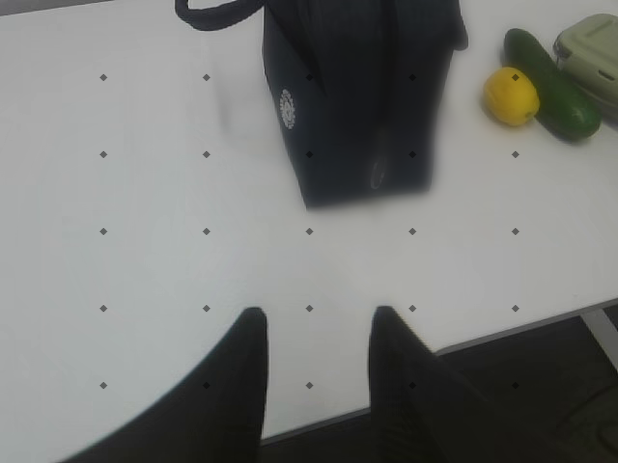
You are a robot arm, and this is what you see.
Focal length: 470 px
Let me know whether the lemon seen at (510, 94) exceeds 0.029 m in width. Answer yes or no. Yes
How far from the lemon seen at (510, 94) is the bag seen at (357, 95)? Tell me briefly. Looks like 0.223 m.
